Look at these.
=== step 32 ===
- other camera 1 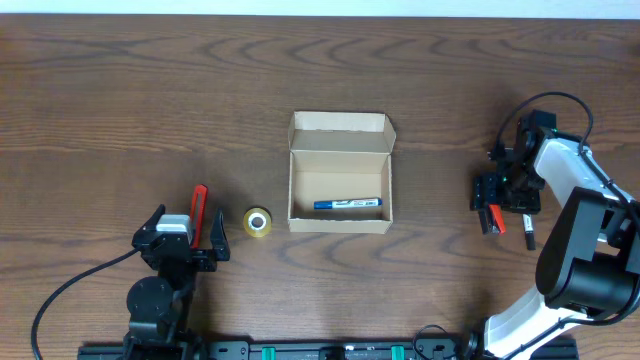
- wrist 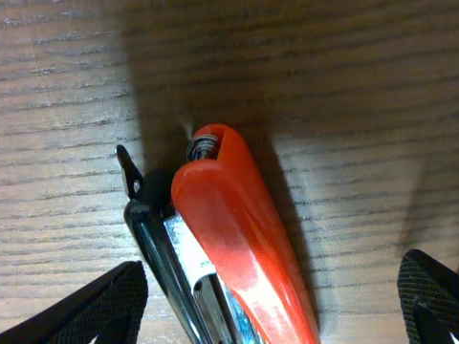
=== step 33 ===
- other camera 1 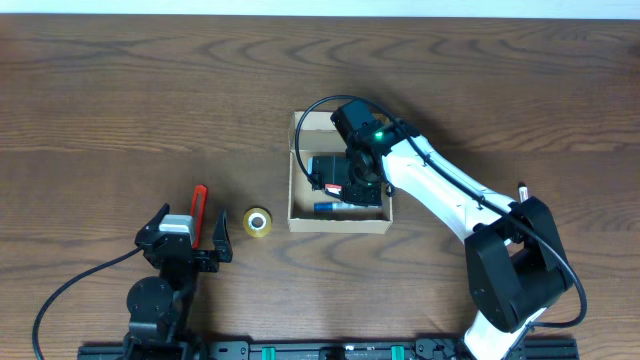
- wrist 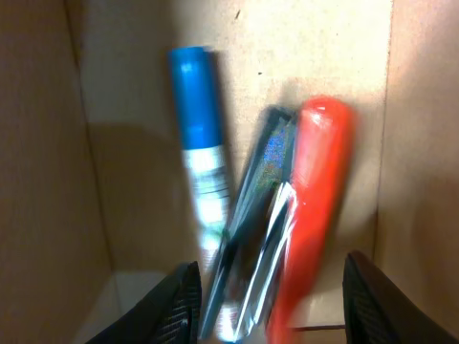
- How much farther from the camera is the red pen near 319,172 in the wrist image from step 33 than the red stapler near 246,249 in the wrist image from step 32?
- 0.053 meters
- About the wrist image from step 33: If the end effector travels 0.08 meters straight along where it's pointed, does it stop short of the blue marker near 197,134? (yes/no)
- no
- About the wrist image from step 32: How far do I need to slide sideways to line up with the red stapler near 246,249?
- left 0.003 meters
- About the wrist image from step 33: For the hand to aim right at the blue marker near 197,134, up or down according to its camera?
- up
